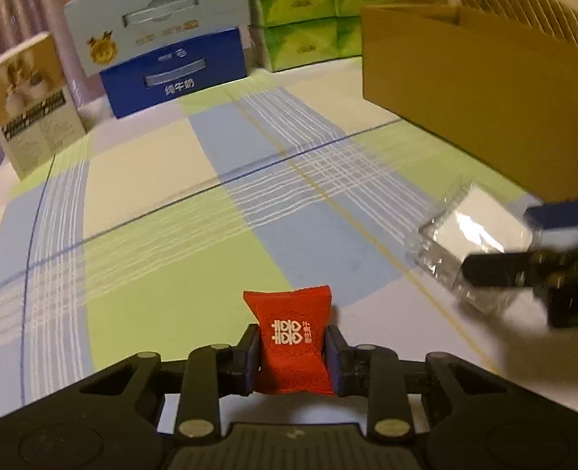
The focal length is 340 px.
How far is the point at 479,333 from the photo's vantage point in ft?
0.568

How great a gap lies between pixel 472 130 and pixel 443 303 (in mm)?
194

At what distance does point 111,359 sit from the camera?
186 millimetres

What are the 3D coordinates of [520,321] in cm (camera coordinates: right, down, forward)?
(15.0, 5.4, 17.3)

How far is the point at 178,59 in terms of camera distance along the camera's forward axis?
17.38 inches

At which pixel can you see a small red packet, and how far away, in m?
(293,342), 0.140 m

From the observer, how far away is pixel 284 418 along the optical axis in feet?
0.509

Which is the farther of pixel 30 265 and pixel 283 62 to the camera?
pixel 283 62

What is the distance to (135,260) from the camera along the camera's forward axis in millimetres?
248

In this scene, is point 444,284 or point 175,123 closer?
point 444,284

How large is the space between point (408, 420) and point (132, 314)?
0.203 metres

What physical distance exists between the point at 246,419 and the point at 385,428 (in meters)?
0.120

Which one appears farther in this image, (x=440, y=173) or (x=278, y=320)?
(x=440, y=173)

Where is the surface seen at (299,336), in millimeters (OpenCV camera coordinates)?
(4, 45, 142)

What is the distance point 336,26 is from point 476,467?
0.602m

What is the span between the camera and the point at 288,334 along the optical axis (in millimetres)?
143

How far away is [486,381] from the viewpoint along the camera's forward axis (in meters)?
0.072

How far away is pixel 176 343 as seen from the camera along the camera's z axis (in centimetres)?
19.3
